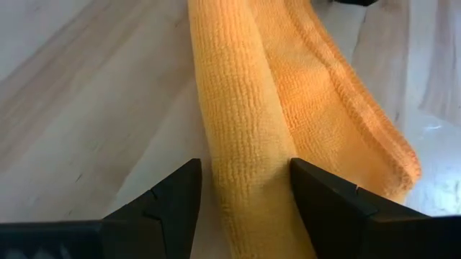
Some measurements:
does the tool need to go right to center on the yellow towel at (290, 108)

Yes.

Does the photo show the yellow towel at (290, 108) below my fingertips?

No.

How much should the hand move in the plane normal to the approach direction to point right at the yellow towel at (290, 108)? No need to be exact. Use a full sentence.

To line the gripper up with the yellow towel at (290, 108) in its own frame, it should move 2 cm to the right and 2 cm up.

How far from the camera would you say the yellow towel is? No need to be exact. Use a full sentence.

The distance between the lens and the yellow towel is 13 cm.

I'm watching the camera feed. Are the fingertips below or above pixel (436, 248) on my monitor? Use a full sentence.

The fingertips appear above pixel (436, 248) in the photo.

